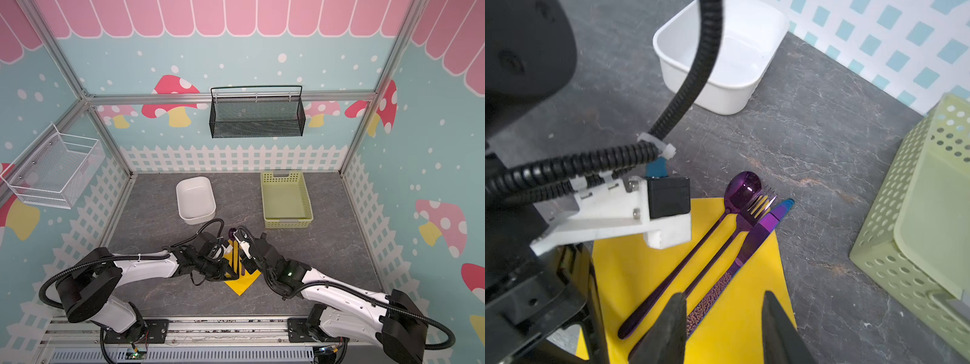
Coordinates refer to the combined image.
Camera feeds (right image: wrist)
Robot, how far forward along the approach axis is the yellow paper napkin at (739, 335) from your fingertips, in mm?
70 mm
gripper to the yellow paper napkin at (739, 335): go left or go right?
right
